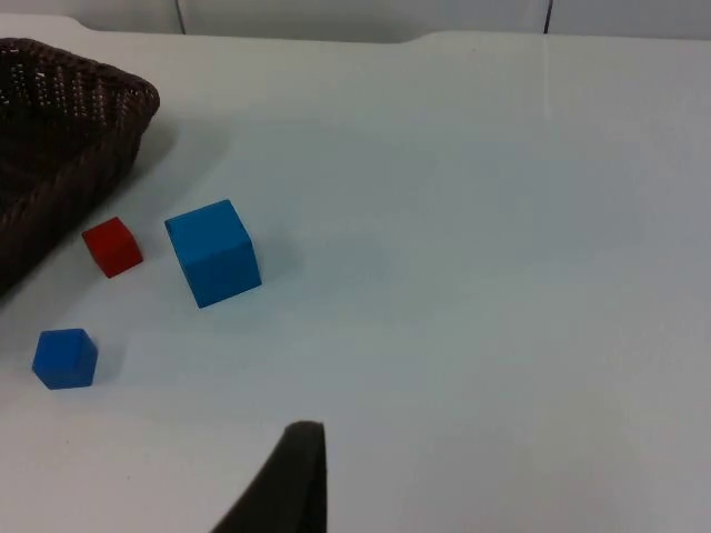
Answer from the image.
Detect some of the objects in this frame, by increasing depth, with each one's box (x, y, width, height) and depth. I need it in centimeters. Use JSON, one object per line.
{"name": "small blue cube", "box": [32, 329, 66, 61], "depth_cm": 43.6}
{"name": "small blue cube", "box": [166, 200, 95, 108], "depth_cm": 46.3}
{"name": "red cube", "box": [82, 218, 60, 60], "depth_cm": 50.2}
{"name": "dark brown wicker basket", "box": [0, 39, 160, 255], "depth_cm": 61.5}

